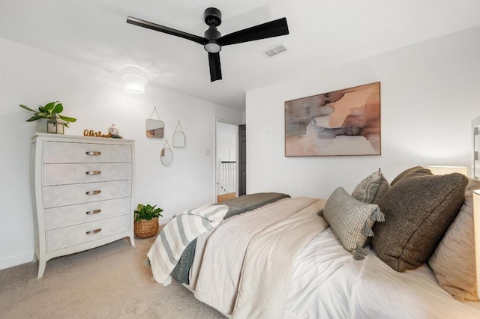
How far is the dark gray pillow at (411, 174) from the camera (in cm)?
148.4
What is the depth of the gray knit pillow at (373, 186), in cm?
131.6
